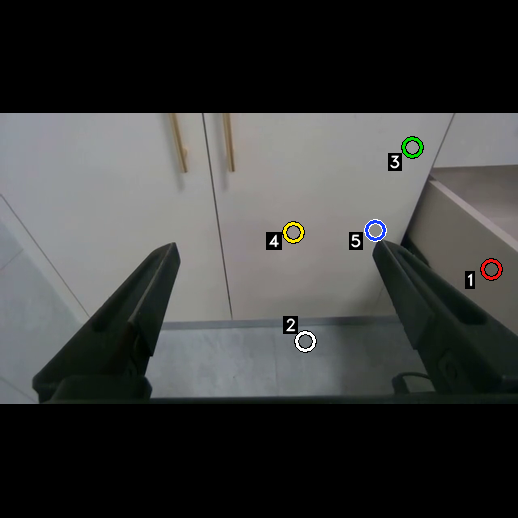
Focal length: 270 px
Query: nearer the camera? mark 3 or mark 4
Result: Mark 3.
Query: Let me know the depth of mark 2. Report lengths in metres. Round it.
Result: 0.78 m.
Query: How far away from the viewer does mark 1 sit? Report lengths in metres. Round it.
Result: 0.39 m.
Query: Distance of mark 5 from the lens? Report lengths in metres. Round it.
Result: 0.54 m.
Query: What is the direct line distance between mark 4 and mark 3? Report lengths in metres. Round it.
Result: 0.25 m.
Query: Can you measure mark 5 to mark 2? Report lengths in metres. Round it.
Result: 0.40 m.
